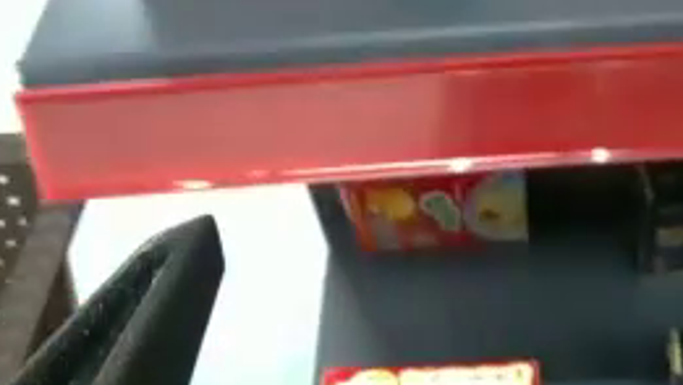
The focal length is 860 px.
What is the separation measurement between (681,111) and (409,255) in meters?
0.511

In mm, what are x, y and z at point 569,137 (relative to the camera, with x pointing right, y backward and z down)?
(82, -301, -20)

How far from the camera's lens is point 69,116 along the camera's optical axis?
0.327 metres

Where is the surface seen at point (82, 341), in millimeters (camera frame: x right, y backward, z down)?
(-29, -104, 18)

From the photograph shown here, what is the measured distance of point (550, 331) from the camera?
73.4 centimetres

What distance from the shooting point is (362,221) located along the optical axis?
2.592 feet

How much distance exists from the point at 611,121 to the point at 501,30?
0.050 meters

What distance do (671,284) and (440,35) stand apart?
19.95 inches

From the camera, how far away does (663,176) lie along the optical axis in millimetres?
654

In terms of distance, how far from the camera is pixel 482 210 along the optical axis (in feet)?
2.516

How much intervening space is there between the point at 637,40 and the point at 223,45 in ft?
0.471

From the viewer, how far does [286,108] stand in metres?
0.312

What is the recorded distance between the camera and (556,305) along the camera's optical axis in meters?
0.740

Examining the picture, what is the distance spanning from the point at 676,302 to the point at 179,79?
53.5 centimetres

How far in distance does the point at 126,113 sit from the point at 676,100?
19.3 cm

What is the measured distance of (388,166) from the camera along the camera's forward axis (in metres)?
0.316

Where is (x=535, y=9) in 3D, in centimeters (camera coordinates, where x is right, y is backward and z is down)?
(6.9, -30.4, -6.4)

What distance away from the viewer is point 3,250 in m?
0.432
